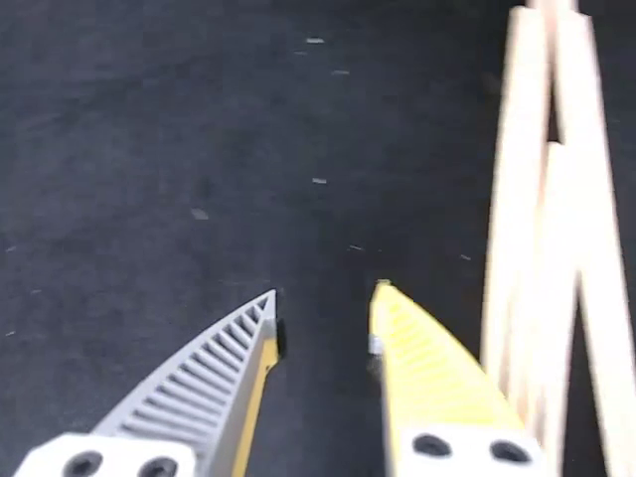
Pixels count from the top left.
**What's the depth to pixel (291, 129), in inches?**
Approx. 6.3 in

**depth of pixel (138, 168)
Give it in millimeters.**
Approx. 160 mm

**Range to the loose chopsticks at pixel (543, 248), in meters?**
Approx. 0.155 m

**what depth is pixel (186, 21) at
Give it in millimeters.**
Approx. 163 mm

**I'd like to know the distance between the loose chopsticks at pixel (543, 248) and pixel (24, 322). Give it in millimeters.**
Approx. 180 mm

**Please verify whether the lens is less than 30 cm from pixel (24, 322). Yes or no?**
Yes

